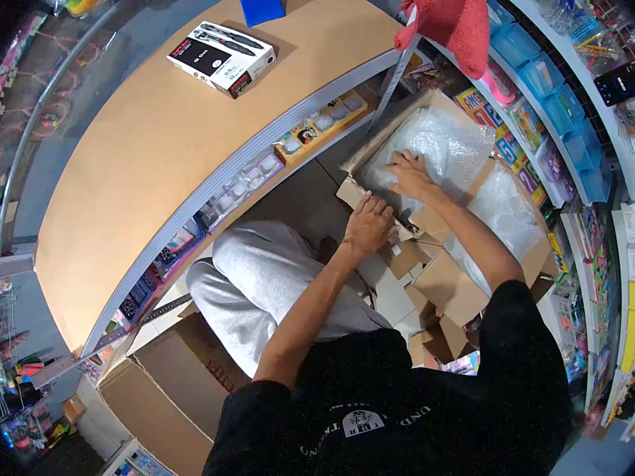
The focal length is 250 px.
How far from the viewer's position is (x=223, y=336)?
18.95 inches

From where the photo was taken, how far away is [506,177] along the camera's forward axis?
17.98 inches

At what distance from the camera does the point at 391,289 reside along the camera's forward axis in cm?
100.5

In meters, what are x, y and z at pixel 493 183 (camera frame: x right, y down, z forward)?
(0.418, -0.133, 0.465)

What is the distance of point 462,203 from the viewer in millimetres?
480

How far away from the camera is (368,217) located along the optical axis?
1.590ft

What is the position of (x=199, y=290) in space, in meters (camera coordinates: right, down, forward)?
(-0.277, 0.122, 0.514)

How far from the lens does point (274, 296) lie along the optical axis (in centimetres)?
44.0

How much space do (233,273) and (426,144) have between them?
536mm

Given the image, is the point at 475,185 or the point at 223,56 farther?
the point at 475,185

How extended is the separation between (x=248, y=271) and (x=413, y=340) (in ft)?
2.88

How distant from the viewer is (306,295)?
39.0cm

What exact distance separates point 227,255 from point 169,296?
73.9 centimetres

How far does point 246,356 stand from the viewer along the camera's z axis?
1.506ft

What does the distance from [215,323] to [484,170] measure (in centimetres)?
72.7

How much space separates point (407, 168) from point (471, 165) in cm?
17.8

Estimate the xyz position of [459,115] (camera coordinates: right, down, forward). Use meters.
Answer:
(0.362, -0.318, 0.494)

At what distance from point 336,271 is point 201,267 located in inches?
13.19

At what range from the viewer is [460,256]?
0.48 meters
